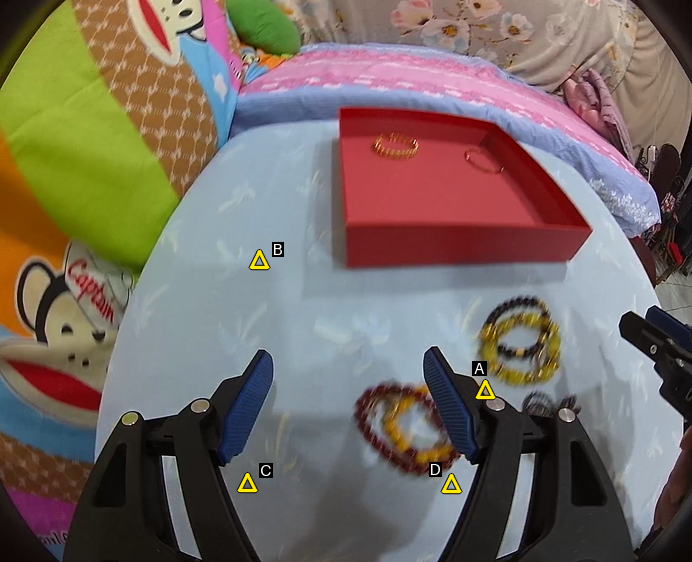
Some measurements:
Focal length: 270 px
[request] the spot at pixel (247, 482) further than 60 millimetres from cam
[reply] yes
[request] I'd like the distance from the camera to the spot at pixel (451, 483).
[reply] about 119 millimetres
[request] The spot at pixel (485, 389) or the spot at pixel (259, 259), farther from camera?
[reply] the spot at pixel (259, 259)
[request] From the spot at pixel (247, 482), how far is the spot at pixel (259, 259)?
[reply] about 172 millimetres
